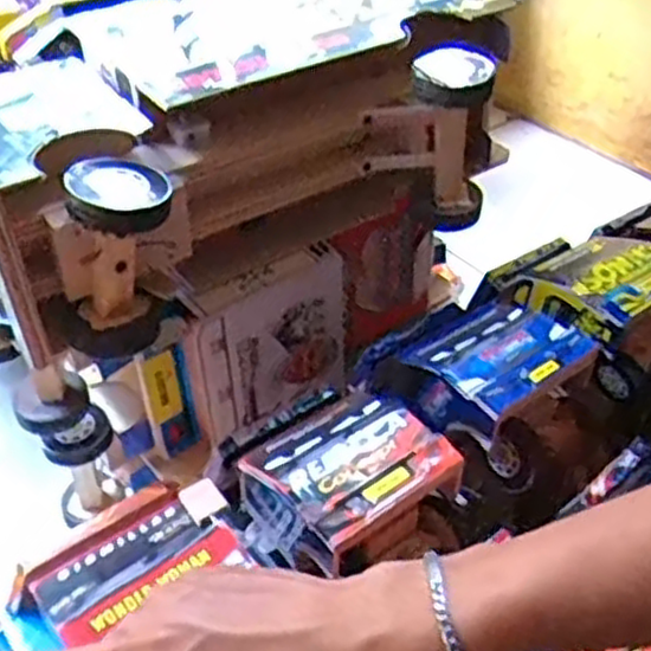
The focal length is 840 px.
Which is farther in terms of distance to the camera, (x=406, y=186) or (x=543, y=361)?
(x=406, y=186)

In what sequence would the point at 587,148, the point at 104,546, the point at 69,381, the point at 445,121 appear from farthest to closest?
the point at 587,148, the point at 69,381, the point at 445,121, the point at 104,546

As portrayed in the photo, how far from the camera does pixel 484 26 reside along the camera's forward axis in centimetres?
64.2

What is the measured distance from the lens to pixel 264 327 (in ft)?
2.188

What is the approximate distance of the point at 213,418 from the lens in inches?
27.17

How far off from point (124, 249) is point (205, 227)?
7.5 cm

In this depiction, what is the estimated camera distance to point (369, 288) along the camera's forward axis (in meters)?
0.779

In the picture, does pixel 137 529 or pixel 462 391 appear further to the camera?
pixel 462 391

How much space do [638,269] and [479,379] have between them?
7.27 inches

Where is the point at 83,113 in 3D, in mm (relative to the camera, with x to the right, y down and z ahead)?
(-161, -142, 561)

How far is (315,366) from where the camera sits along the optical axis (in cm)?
72.7

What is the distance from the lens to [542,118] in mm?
1403

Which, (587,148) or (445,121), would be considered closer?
(445,121)

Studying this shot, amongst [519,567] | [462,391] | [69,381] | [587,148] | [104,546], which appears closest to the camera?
[519,567]

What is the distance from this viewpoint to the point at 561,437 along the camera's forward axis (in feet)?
1.945

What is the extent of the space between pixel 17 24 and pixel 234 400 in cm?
33.9

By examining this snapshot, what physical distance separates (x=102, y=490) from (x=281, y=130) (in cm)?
42.3

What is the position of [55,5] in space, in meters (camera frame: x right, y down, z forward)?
(-0.209, -0.247, 0.646)

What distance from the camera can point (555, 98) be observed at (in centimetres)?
136.0

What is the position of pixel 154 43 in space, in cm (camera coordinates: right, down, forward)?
(-12.4, -20.5, 60.3)

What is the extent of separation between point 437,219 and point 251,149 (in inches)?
6.63

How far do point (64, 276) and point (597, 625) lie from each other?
14.98 inches

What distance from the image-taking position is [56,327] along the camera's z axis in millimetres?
554
